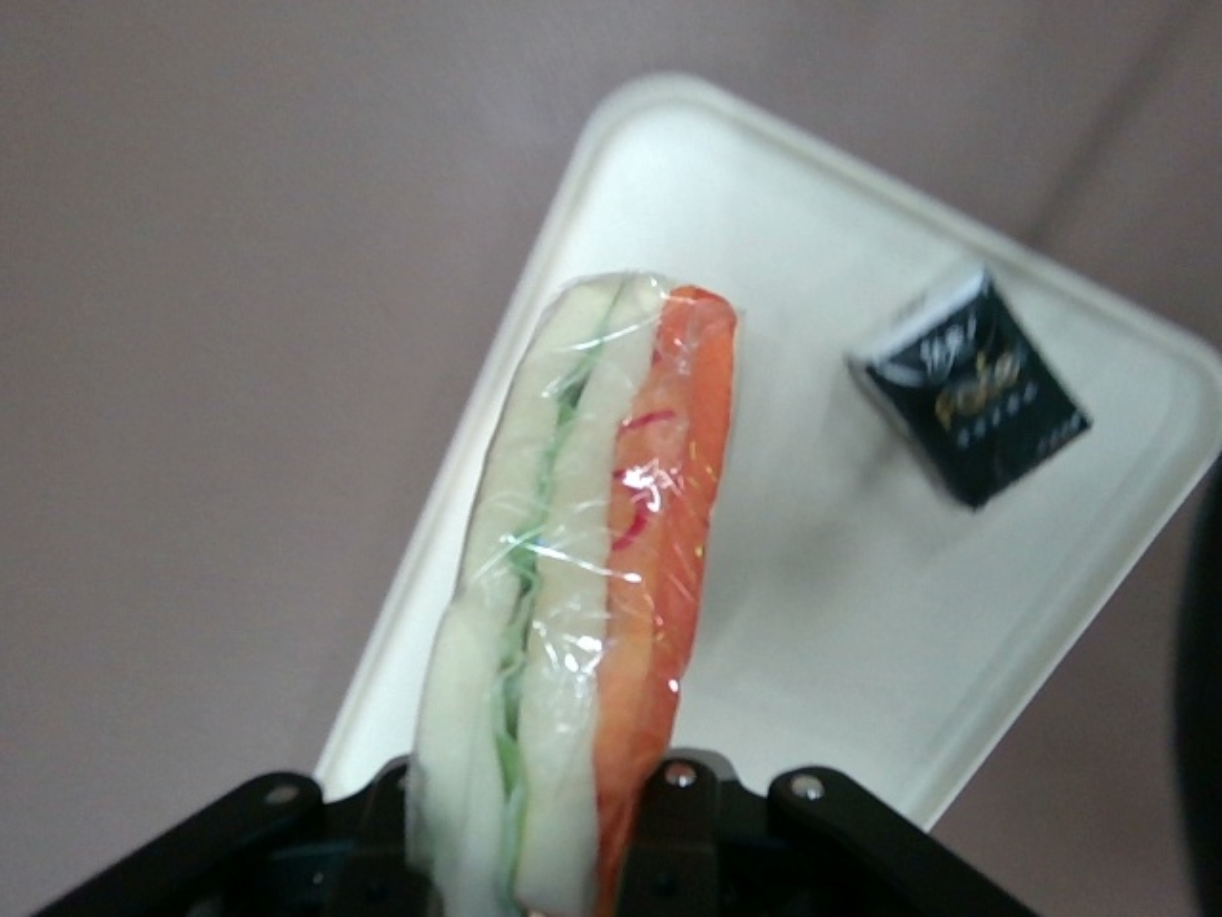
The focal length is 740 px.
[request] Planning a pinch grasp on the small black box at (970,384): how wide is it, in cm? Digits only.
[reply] 5.2
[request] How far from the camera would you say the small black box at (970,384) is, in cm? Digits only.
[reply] 25.7
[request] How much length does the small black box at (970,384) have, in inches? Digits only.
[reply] 2.9
